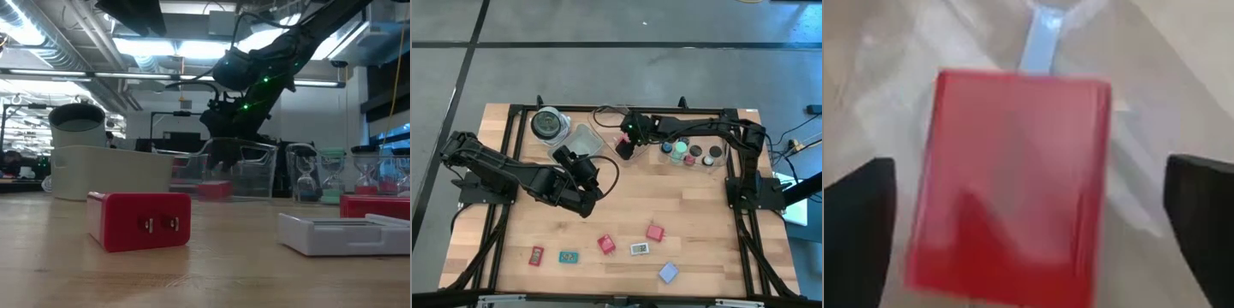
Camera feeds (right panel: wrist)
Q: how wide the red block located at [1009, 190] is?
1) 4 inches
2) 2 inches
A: 2) 2 inches
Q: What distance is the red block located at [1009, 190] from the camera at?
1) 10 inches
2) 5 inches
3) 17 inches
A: 2) 5 inches
